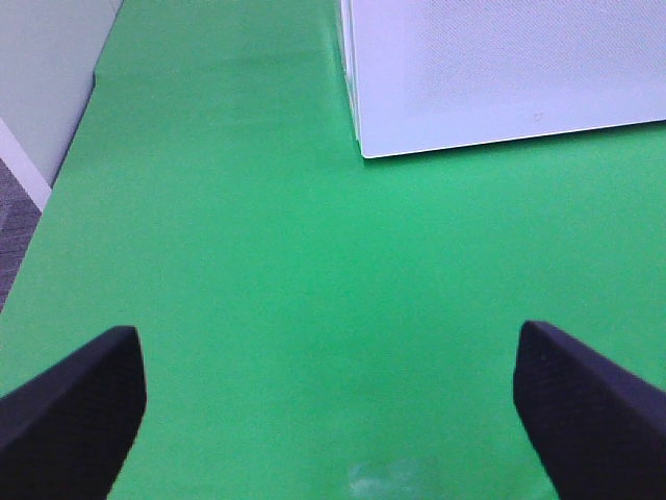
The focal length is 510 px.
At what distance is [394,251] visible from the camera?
0.47 meters

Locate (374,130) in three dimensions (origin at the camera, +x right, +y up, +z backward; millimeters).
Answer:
(43, 96, -512)

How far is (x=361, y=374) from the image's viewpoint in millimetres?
389

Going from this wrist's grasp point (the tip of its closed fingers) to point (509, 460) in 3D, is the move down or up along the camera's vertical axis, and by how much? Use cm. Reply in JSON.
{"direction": "down", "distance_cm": 12.0}

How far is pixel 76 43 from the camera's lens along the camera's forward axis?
2.387ft

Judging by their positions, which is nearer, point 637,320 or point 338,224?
point 637,320

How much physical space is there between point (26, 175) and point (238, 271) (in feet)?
1.02

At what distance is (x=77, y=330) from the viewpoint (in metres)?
0.45

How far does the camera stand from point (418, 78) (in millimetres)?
476

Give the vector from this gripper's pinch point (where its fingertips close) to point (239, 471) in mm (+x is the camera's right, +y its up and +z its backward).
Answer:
(-62, -134, -230)

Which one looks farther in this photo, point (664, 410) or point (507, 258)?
point (507, 258)

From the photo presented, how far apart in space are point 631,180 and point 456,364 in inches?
10.51

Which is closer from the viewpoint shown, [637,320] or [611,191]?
[637,320]

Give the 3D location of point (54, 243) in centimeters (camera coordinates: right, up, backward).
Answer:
(-27.9, -1.6, -52.4)

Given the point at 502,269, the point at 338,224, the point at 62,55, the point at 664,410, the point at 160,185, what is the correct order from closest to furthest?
the point at 664,410 → the point at 502,269 → the point at 338,224 → the point at 160,185 → the point at 62,55

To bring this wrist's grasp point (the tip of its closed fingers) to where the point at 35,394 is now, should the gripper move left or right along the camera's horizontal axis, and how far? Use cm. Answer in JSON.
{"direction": "left", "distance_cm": 5.0}

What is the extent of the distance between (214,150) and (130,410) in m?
0.51

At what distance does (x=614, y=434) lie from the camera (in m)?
0.09

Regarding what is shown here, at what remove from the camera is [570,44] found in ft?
1.55

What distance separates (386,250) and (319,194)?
0.340 feet

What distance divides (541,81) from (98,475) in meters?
0.50

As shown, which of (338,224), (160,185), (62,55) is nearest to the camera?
(338,224)

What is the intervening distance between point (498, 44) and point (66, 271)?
1.492 feet

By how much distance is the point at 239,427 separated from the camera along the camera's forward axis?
372 mm

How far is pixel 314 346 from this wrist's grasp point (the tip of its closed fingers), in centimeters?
29.6

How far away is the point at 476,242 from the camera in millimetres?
465

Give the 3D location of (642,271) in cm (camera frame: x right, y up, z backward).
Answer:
(25.6, -3.6, -42.6)
